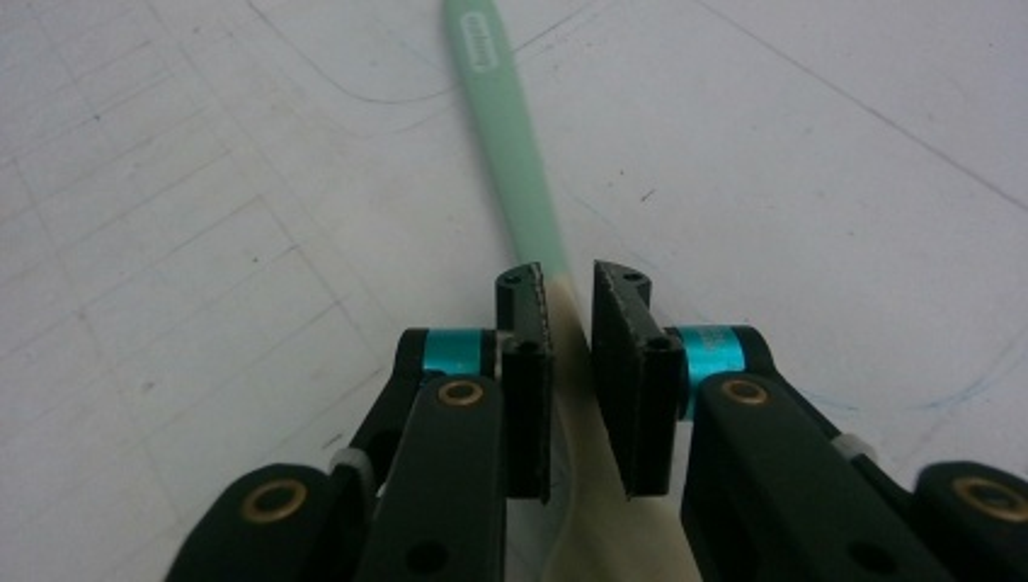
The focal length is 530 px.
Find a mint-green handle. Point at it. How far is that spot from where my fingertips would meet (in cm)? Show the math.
Where the fingertips would meet: at (555, 321), depth ≈ 11.2 cm
Mint-green handle: at (481, 44), depth ≈ 14.9 cm
Ahead = object depth − fingertip depth = 14.9 − 11.2 = 3.7 cm
Right of the fingertips ≈ -1.8 cm
Down from the fingertips ≈ -7.6 cm
Distance = √(ahead² + right² + down²) = √(3.7² + (-1.8)² + (-7.6)²) = 8.6 cm
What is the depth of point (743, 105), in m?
0.134
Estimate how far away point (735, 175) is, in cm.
12.5
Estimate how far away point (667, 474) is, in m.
0.077
